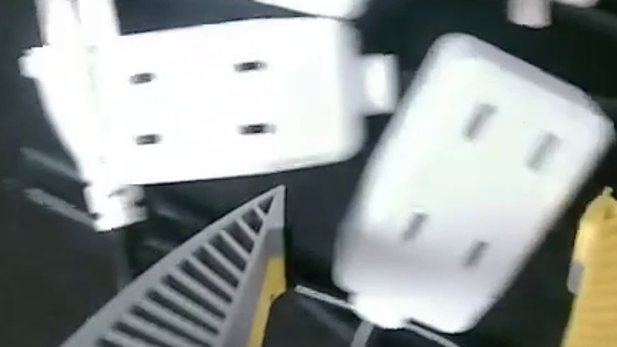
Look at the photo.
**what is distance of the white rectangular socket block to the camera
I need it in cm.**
10.7

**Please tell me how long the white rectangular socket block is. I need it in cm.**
5.4

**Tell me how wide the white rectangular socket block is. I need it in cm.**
3.2

